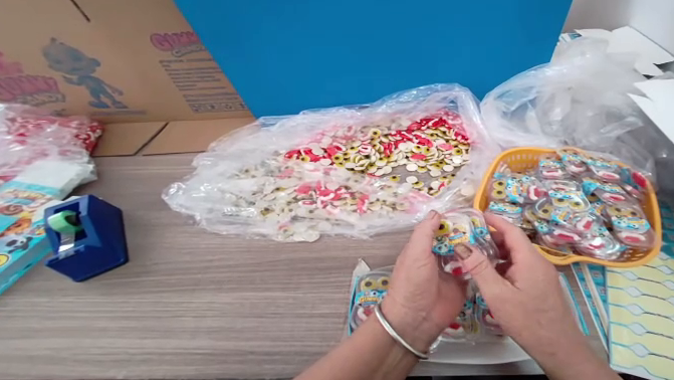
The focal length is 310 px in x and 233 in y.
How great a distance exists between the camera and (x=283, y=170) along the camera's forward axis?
0.629m

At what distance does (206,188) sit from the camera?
617mm

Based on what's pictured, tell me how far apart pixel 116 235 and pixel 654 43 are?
1486 millimetres

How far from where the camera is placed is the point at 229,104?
804 millimetres

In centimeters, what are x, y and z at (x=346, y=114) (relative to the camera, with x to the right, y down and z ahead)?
(1.5, -19.0, 59.9)

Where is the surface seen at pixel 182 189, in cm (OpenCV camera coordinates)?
(-23.9, -0.7, 60.5)

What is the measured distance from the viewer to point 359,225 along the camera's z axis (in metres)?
0.532

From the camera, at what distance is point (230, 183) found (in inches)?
24.72

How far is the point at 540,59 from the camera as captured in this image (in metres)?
0.438

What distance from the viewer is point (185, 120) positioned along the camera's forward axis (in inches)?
33.90

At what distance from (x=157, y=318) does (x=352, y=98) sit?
0.512m

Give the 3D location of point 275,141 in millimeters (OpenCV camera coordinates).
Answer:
(-117, -129, 661)

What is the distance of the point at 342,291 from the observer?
1.603ft

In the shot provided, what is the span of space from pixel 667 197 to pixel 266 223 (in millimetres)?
676

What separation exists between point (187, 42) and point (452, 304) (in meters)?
0.762

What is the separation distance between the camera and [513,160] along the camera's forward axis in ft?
1.595

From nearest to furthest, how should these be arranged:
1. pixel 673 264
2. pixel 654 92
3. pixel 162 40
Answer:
pixel 673 264 → pixel 654 92 → pixel 162 40

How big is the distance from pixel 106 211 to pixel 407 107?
0.557 m

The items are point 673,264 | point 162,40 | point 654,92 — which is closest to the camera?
point 673,264

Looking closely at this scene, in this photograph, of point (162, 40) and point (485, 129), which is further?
point (162, 40)

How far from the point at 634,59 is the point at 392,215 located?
86.6 centimetres

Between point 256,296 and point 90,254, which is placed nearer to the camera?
point 256,296

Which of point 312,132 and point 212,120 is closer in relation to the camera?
point 312,132
